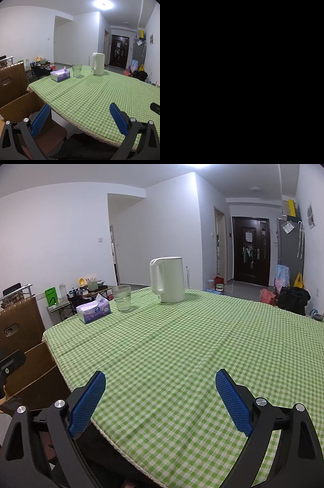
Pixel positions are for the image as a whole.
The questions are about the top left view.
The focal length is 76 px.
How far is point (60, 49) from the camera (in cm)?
368.7
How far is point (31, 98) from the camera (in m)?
0.42
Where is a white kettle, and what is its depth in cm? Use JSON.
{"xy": [98, 65], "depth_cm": 70.0}
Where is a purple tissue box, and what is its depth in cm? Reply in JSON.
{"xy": [60, 75], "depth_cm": 55.5}
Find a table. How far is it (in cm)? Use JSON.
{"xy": [92, 93], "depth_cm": 44.3}
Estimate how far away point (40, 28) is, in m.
1.83
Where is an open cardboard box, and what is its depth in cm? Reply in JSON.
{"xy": [18, 107], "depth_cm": 34.5}
